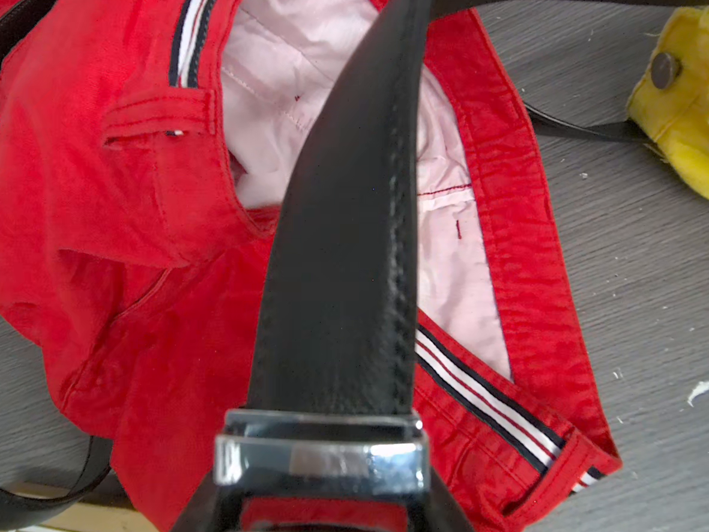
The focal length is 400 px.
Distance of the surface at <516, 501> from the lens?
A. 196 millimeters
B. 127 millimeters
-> A
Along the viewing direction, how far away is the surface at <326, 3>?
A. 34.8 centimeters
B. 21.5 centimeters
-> B
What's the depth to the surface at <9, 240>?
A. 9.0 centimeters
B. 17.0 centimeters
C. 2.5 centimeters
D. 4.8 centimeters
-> B
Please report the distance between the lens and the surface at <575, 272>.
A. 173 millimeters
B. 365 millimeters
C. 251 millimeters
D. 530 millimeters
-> C
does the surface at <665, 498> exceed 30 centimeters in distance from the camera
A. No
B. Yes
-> A
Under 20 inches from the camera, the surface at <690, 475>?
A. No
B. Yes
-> B
